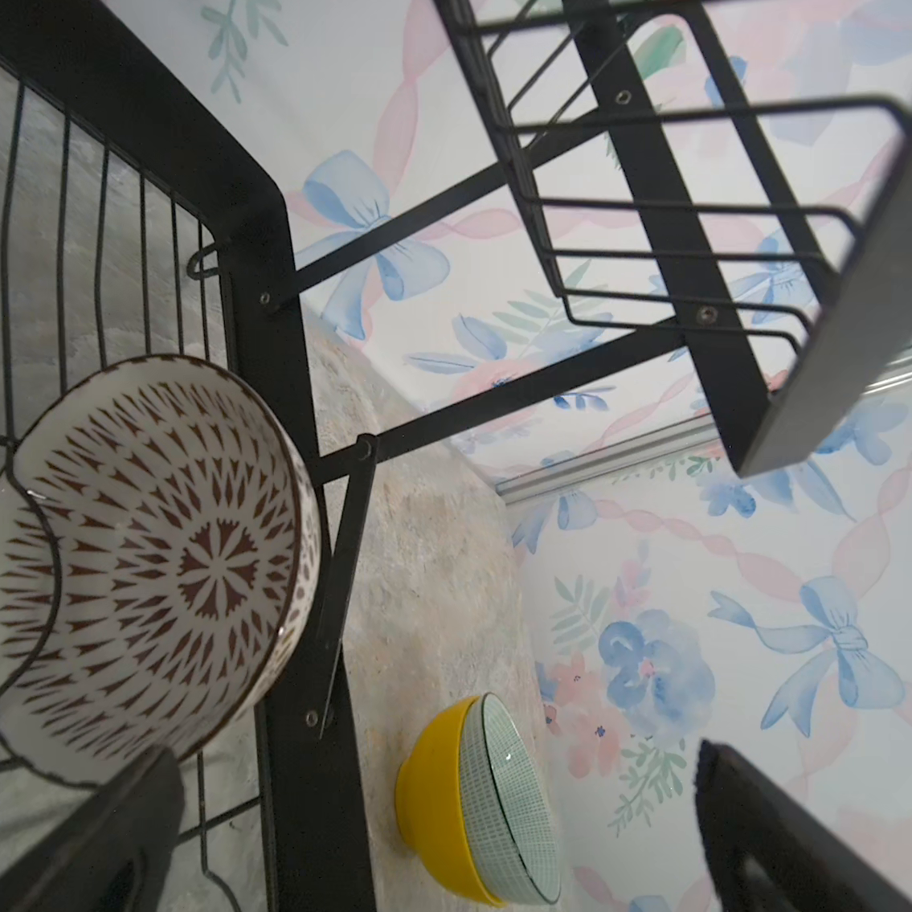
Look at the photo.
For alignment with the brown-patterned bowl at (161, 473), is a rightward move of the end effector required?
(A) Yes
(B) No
(B) No
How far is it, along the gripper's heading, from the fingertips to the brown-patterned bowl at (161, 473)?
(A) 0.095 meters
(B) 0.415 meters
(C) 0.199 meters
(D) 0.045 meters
(A) 0.095 meters
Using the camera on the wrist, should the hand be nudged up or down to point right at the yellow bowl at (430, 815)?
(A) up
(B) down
(B) down
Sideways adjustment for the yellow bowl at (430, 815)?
0.007 meters to the left
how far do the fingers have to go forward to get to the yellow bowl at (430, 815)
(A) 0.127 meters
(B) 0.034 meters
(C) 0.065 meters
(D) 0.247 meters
(A) 0.127 meters
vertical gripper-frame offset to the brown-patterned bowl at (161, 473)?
0.004 meters up
